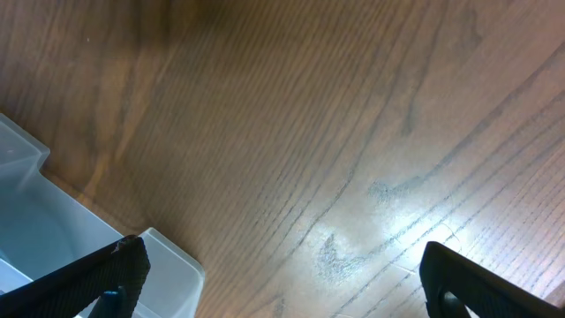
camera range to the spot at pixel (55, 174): 23.8 centimeters
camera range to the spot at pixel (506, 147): 21.2 centimeters
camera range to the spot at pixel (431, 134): 21.3 centimeters
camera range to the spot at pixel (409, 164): 22.0 centimeters
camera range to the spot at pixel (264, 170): 22.7 centimeters
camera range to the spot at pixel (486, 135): 21.1 centimeters
